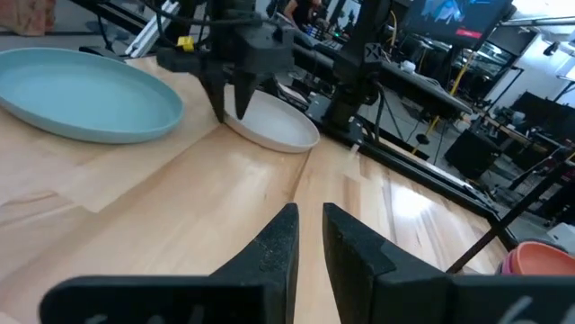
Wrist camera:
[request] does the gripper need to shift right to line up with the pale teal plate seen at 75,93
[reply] nope
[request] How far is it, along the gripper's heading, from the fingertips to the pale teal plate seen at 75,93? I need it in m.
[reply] 0.238 m
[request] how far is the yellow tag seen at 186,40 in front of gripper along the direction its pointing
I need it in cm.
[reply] 26.1 cm
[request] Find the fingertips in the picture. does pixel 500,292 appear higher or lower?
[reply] lower
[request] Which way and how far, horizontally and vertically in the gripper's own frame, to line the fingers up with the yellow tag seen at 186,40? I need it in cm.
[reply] left: 12.5 cm; up: 7.2 cm
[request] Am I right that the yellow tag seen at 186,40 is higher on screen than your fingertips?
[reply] yep
